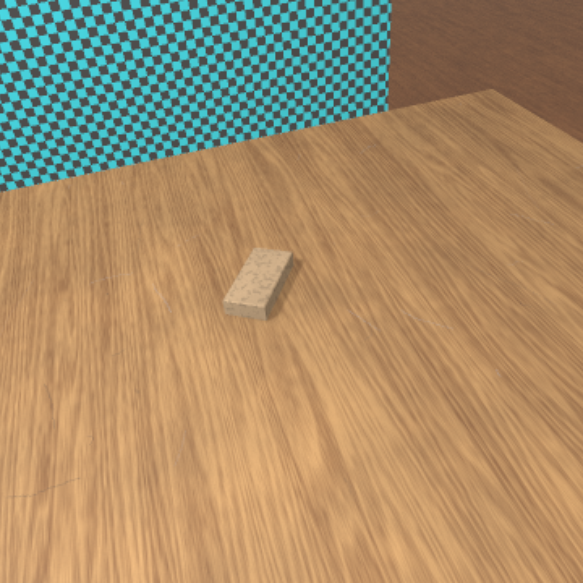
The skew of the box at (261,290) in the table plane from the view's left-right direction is 73 degrees.
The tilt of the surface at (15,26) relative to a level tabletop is 90 degrees.
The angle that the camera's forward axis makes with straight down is 50 degrees.
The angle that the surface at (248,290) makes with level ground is 0 degrees.
